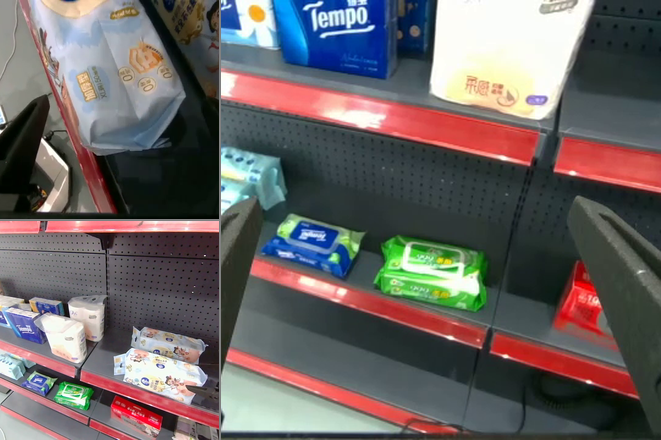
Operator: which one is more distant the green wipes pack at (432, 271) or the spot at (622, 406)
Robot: I think the spot at (622, 406).
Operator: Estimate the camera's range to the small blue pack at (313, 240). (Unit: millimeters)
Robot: I'd estimate 739 millimeters.
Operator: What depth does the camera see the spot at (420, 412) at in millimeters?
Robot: Looks like 916 millimeters.
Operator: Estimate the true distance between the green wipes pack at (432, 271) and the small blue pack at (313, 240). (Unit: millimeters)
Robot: Approximately 239 millimeters.
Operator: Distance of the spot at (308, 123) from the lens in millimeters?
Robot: Roughly 811 millimeters.
